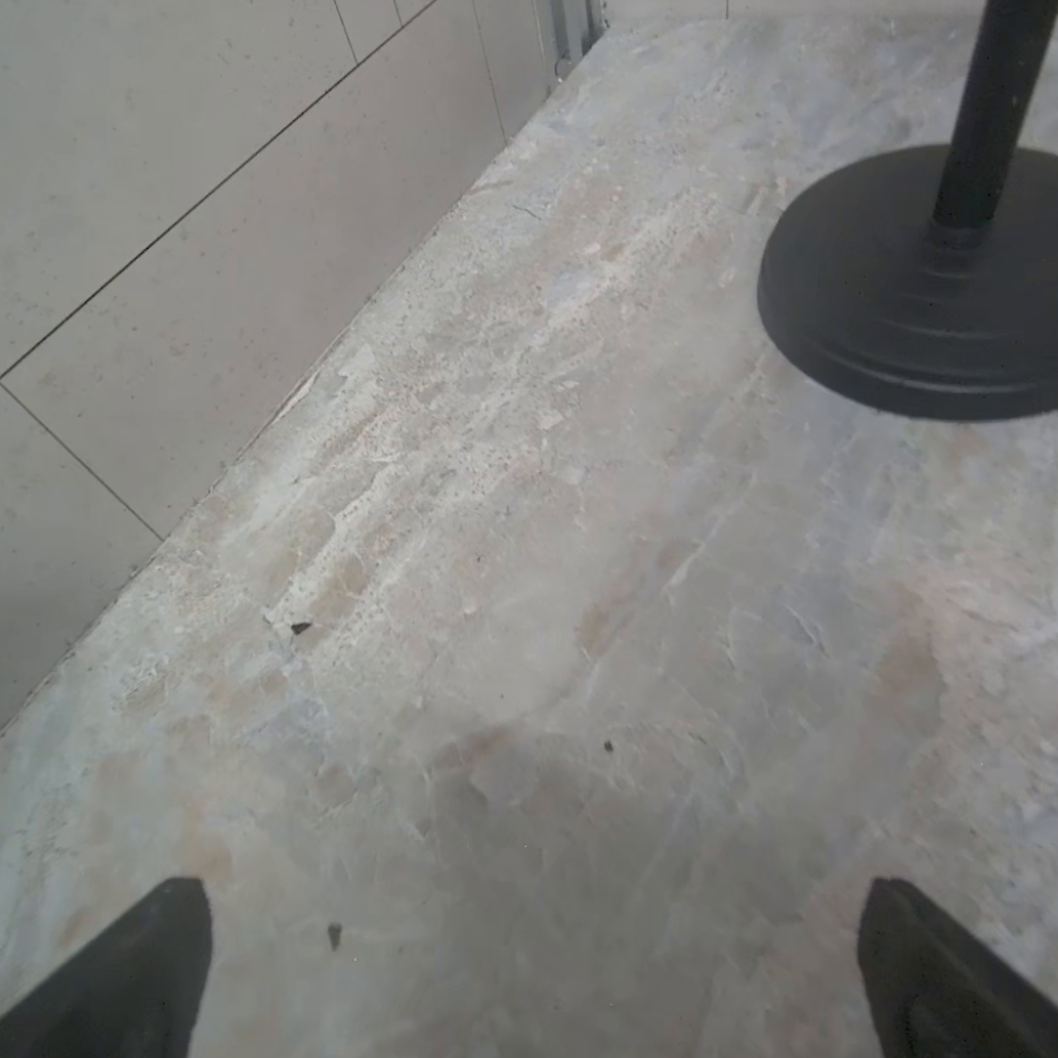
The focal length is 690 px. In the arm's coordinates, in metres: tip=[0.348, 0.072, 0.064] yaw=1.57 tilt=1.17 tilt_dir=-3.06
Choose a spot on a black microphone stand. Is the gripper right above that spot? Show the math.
Black microphone stand: pixel (965, 289)
Where the gripper would land: (586, 967)
Gap right in the image ≈ 0.122 m
Gap up in the image ≈ 0.155 m
Image right, in the arm's axes = (cos(yaw), sin(yaw)) = (cos(1.57), sin(1.57)) = (0.001, 1.000)
Image up, in the arm's axes = (-sin(yaw), cos(yaw)) = (-1.000, 0.001)
Move = gap right × image right + gap up × image up = 0.122 × (0.001, 1.000) + 0.155 × (-1.000, 0.001) = (-0.155, 0.122) m
New position = tip + move = (0.348, 0.072) + (-0.155, 0.122) = (0.193, 0.194) m
Distance to move = √((-0.155)² + 0.122²) = 0.197 m
Lined up (within 0.02 m)? 0.197 ≥ 0.02, so no
